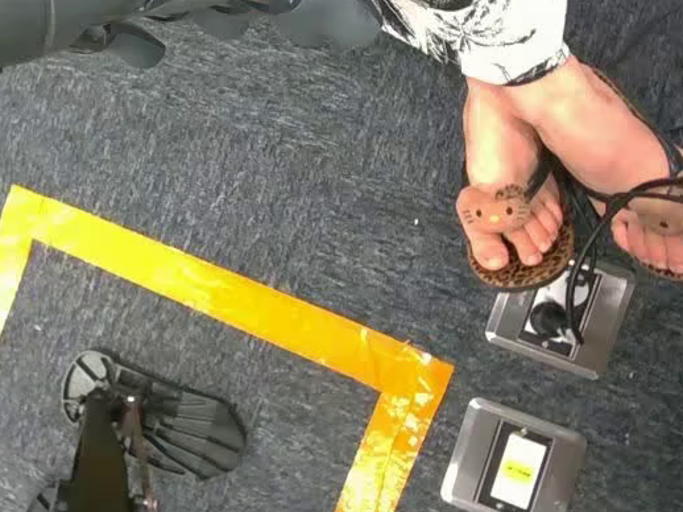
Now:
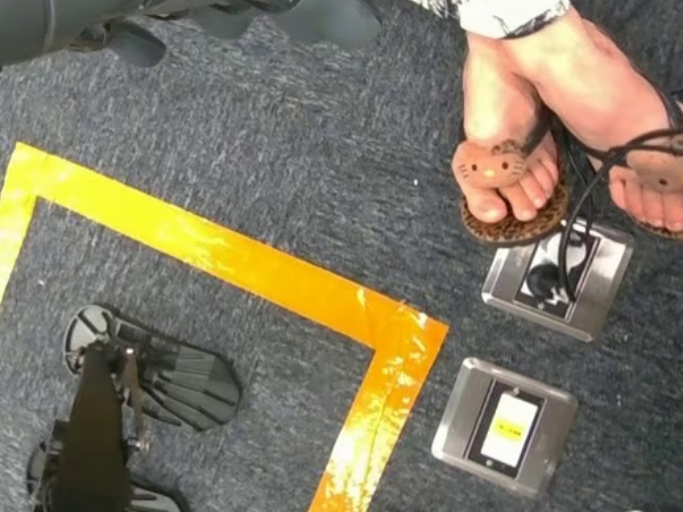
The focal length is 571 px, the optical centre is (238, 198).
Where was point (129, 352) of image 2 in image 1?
[131, 400]
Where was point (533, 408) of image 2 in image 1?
[542, 448]
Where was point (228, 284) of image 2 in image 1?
[230, 327]
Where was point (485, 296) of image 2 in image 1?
[489, 335]
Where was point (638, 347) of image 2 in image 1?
[644, 384]
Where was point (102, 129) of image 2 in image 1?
[98, 172]
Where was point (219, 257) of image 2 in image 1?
[220, 300]
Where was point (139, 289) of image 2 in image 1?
[138, 333]
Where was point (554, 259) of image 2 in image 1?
[558, 298]
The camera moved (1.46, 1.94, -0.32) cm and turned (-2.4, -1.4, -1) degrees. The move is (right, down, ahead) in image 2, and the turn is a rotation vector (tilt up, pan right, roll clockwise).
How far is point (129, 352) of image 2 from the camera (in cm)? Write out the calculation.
In image 1: (131, 400)
Lens distortion: small
Corrected for the turn = (131, 400) rotated by (2.4, 1.4, 1) degrees = (144, 371)
Parallax in y = 371 − 352 = 19 px
Pixels from centre = 371 − 198 = 173 px
Depth = (focal length × move down − pixels from centre × move ahead) / parallax = (571 × 1.94 − 173 × (-0.32)) / 19 = (1107.74 − (-55.36)) / 19 = 1163.1 / 19 = 61.2 cm
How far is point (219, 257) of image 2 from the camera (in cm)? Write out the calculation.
In image 1: (220, 300)
Lens distortion: small
Corrected for the turn = (220, 300) rotated by (2.4, 1.4, 1) degrees = (232, 275)
Parallax in y = 275 − 257 = 18 px
Pixels from centre = 275 − 198 = 77 px
Depth = (focal length × move down − pixels from centre × move ahead) / parallax = (571 × 1.94 − 77 × (-0.32)) / 18 = (1107.74 − (-24.64)) / 18 = 1132.38 / 18 = 62.9 cm
